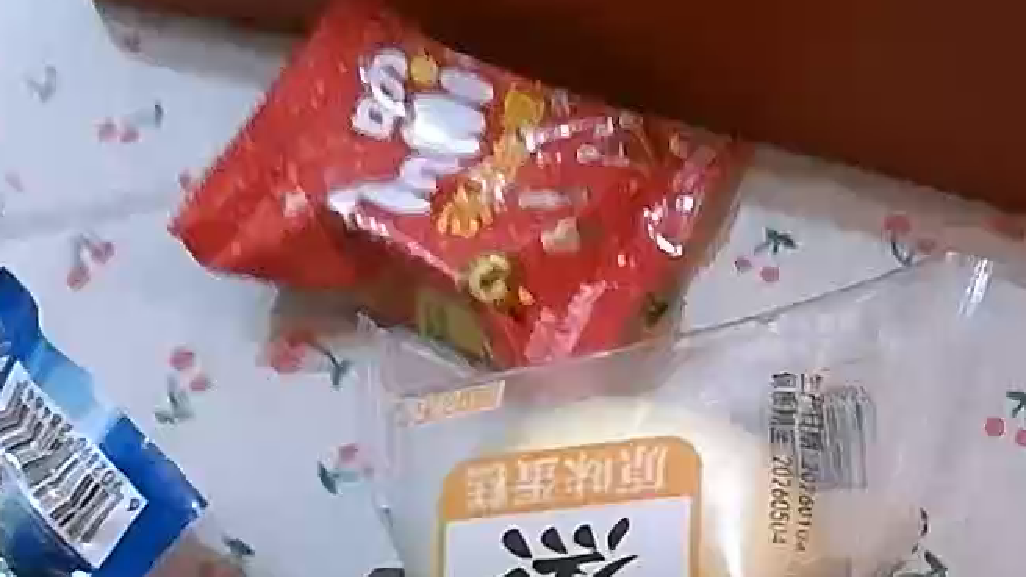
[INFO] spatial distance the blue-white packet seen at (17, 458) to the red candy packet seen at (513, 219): 106 mm
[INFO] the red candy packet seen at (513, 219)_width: 60 mm
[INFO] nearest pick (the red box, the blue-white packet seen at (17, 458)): the blue-white packet
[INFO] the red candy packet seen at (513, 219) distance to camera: 229 mm
